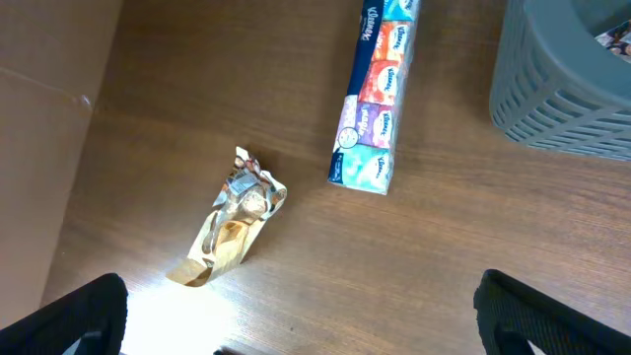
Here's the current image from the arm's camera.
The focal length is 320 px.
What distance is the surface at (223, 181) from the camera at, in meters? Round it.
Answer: 0.50 meters.
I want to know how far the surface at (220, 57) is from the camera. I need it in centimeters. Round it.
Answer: 53 centimeters.
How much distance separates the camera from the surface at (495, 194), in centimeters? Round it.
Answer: 40 centimeters.
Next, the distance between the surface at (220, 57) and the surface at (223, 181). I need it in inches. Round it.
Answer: 8 inches.
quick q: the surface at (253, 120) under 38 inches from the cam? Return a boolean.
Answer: True
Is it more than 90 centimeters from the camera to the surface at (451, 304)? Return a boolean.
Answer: False
